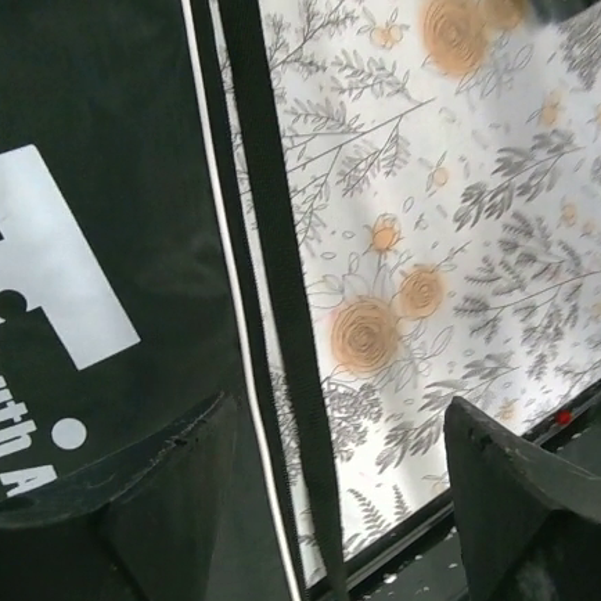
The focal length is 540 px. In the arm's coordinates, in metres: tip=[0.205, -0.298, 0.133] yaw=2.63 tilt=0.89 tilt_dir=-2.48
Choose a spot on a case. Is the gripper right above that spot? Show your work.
Case: at (51, 277)
Going straight down, the gripper lands at: (248, 368)
Gap right in the picture ~ -0.073 m
Gap up in the picture ~ 0.037 m
Picture right, in the arm's axes = (cos(yaw), sin(yaw)) = (cos(2.63), sin(2.63)) = (-0.872, 0.490)
Picture up, in the arm's axes = (-sin(yaw), cos(yaw)) = (-0.490, -0.872)
Move = gap right * picture right + gap up * picture up = -0.073 * (-0.872, 0.490) + 0.037 * (-0.490, -0.872) = (0.046, -0.068) m
Goal = tip + move = (0.205, -0.298) + (0.046, -0.068) = (0.251, -0.366) m
Distance to move = sqrt(0.046**2 + (-0.068)**2) = 0.082 m
Lined up (within 0.02 m)? 0.082 >= 0.02, so no
